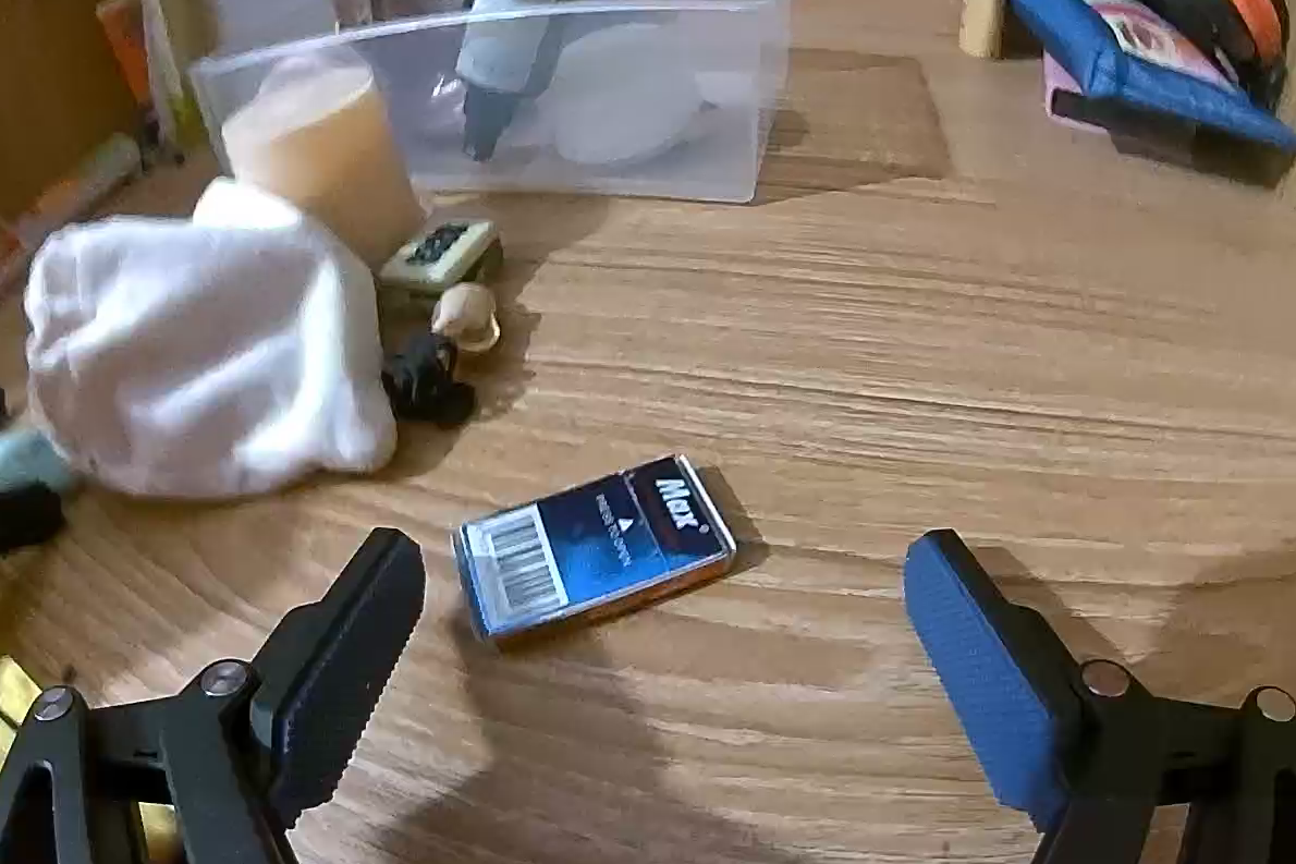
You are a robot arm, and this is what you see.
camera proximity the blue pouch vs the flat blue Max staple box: the flat blue Max staple box
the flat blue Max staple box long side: 2.0 inches
